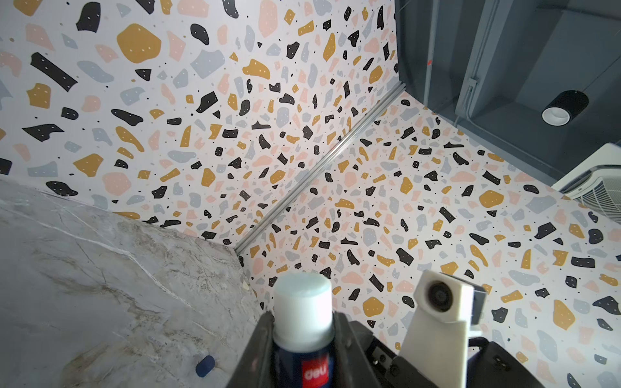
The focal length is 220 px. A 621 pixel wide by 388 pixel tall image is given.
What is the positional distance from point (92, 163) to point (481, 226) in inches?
40.87

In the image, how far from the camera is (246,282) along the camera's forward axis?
0.791m

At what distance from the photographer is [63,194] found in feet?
1.537

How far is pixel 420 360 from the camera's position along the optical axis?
17.1 centimetres

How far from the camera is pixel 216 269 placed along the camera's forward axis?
0.697 metres

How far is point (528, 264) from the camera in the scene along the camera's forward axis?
23.94 inches

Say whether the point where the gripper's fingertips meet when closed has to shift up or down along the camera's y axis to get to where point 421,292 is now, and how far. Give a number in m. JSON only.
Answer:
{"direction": "down", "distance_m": 0.019}

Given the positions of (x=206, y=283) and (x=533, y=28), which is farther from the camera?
(x=533, y=28)

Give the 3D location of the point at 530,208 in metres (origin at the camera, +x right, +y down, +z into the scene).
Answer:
(0.674, 0.011, 0.652)

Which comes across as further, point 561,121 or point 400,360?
point 561,121

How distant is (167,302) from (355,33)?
82.8 centimetres

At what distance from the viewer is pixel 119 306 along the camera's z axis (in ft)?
1.283

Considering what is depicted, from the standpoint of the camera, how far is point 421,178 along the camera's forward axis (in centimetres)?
78.2

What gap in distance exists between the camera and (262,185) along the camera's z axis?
80.1cm

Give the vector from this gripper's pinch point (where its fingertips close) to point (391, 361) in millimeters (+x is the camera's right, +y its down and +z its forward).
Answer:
(69, 66, 80)

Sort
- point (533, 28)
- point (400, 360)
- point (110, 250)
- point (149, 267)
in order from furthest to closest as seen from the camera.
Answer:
point (533, 28), point (149, 267), point (110, 250), point (400, 360)

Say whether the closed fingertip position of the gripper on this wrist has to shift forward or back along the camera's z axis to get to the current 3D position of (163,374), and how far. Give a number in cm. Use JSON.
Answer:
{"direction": "forward", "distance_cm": 27.7}

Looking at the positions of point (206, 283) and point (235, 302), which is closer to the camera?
point (206, 283)

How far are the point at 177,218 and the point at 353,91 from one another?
714 mm

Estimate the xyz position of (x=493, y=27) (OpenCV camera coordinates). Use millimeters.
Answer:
(1568, -1390, 1823)

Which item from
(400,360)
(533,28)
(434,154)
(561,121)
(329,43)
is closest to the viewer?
(400,360)

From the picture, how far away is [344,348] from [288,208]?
33.88 inches

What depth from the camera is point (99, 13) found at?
1.146 ft

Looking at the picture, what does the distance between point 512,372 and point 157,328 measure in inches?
20.72

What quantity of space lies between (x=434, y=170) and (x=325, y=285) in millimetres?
835

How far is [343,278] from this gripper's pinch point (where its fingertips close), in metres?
0.708

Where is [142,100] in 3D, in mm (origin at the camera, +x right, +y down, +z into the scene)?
(-338, -203, 450)
